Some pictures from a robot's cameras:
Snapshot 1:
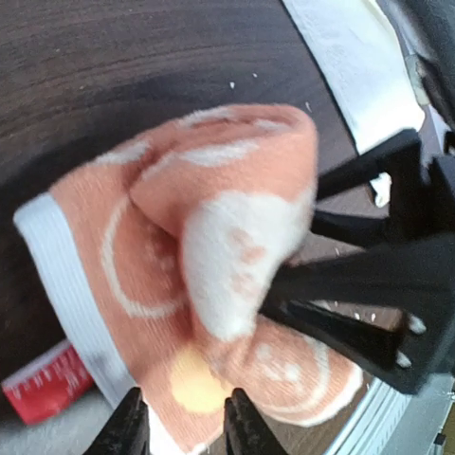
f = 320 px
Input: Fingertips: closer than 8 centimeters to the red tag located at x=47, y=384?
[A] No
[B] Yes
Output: B
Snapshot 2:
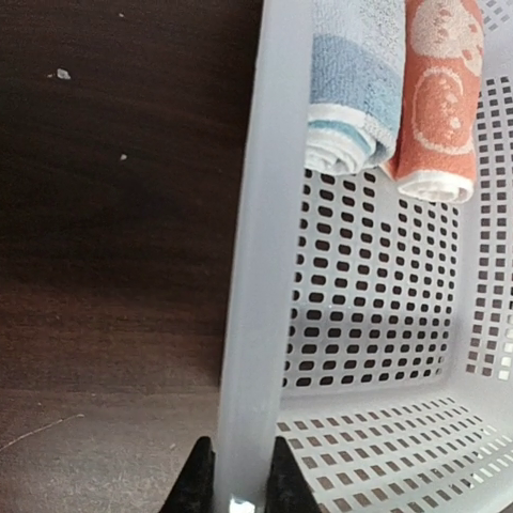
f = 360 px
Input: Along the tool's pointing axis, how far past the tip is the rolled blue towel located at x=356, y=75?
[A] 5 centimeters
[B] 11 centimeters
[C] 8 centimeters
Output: C
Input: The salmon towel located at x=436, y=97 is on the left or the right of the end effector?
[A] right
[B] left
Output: A
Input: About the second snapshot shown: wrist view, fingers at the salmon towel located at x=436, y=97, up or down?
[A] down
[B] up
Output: B
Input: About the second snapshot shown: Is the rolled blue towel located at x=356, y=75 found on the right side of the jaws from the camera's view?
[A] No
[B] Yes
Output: B
